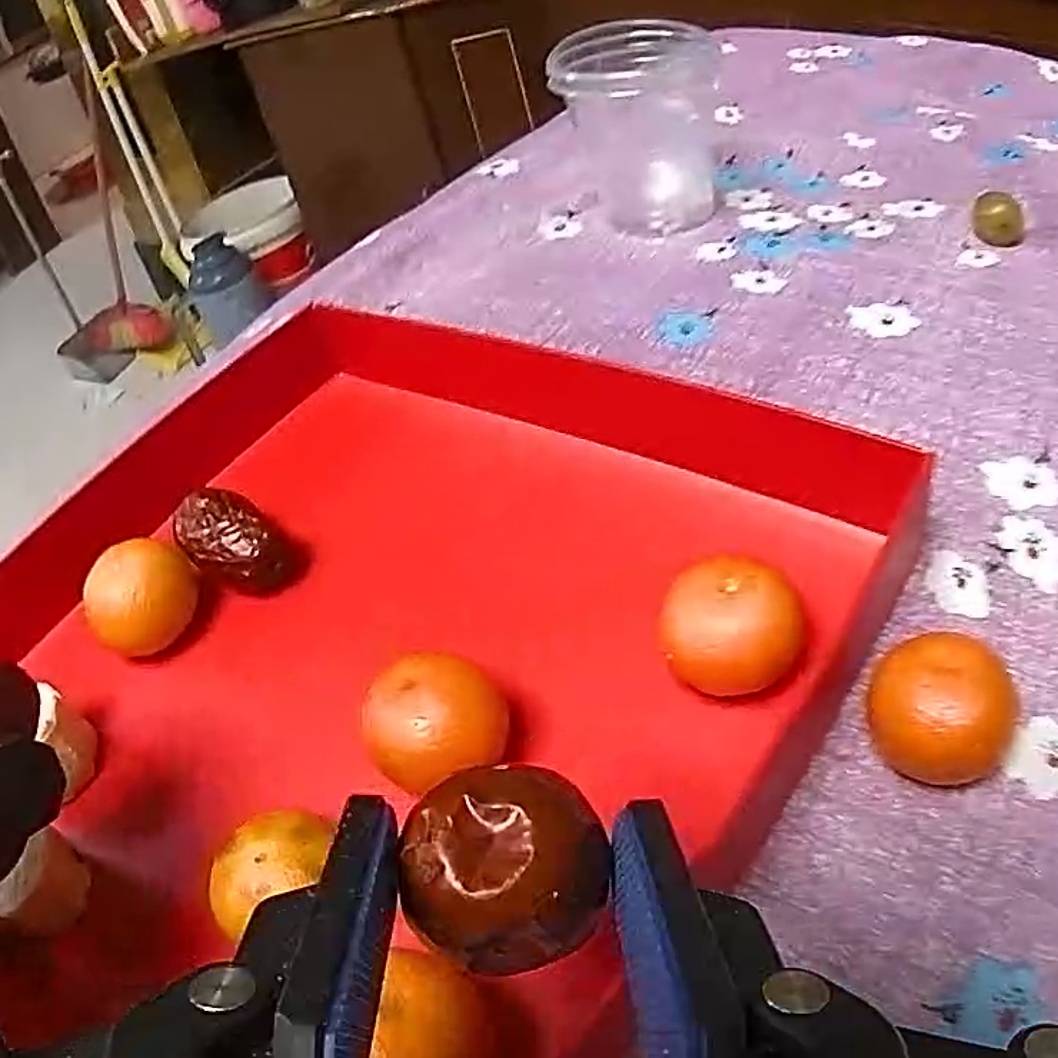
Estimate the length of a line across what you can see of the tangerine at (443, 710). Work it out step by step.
Physical size ≈ 3.2 cm
Opposite edges: (364, 746), (496, 688)
Apparent size = √((496 − 364)² + (746 − 688)²) = 144 px
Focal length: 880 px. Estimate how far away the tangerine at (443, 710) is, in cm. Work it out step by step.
Distance = focal length × physical size / apparent size = 880 × 3.2 / 144 = 19.6 cm
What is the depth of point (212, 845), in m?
0.203
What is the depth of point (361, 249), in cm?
40.2
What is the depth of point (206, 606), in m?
0.263
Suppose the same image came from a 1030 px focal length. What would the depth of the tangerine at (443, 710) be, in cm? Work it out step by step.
Distance = focal length × physical size / apparent size = 1030 × 3.2 / 144 = 22.9 cm
